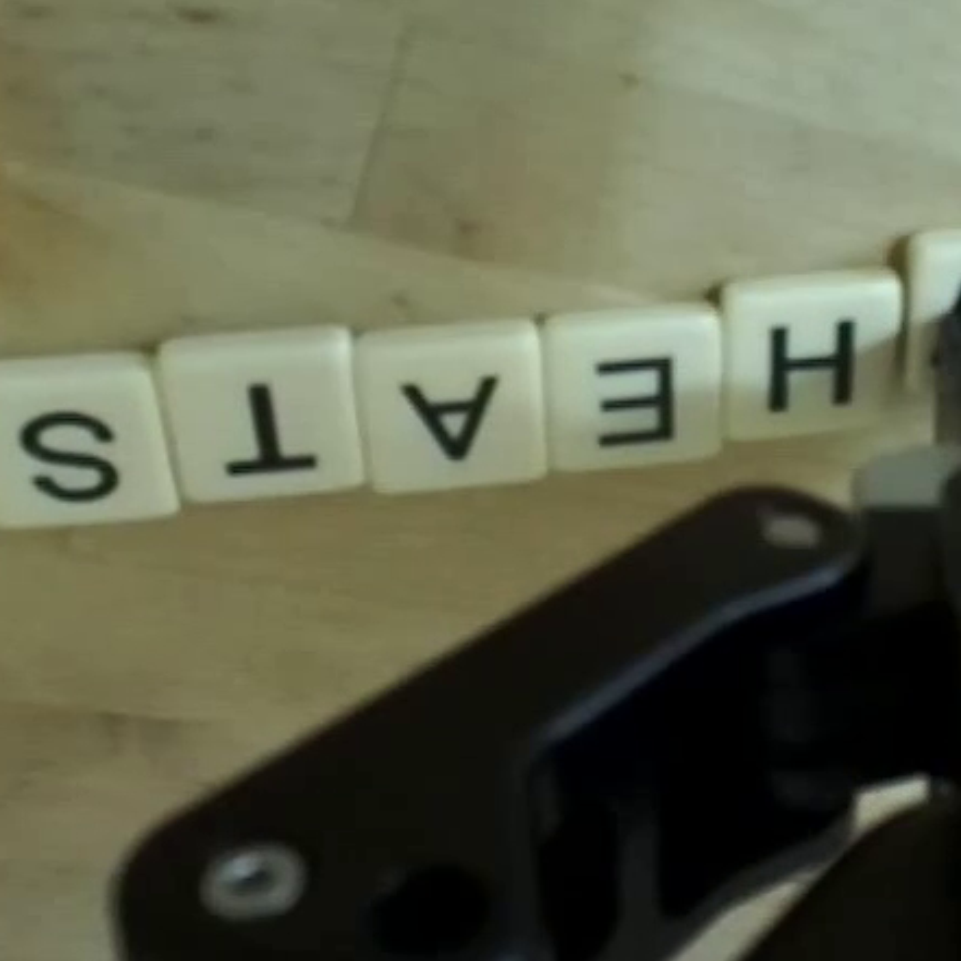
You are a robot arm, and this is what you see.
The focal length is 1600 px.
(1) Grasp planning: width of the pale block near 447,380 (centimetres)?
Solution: Just about 1.9 cm.
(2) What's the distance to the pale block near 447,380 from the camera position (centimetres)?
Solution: 16.2 cm.
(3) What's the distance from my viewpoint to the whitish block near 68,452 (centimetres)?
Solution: Its depth is about 15.9 cm.
